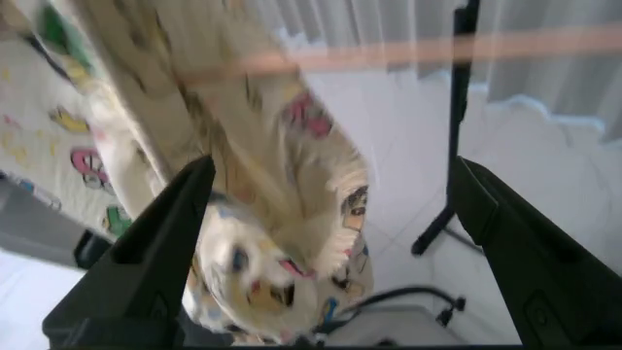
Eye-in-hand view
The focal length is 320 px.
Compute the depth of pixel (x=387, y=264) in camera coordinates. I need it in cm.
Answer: About 107.6cm from the camera.
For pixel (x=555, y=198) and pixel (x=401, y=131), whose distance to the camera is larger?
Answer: Pixel (x=401, y=131).
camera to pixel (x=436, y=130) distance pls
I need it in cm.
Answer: It's about 135.2cm away.
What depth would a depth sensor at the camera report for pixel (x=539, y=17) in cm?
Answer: Maybe 105.6cm.
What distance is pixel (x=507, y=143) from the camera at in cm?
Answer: Estimated at 121.5cm.
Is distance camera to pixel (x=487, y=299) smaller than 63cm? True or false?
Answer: false
